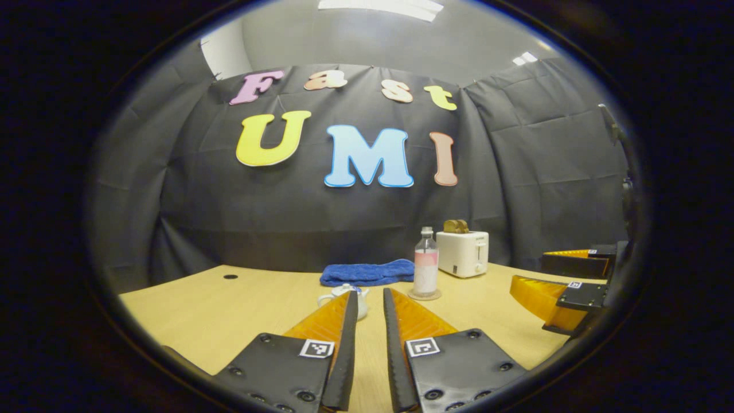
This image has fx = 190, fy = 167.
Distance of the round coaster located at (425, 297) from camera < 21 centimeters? No
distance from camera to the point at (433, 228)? It's about 79.8 centimeters away.
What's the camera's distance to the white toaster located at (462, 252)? 53.6 centimeters or so.
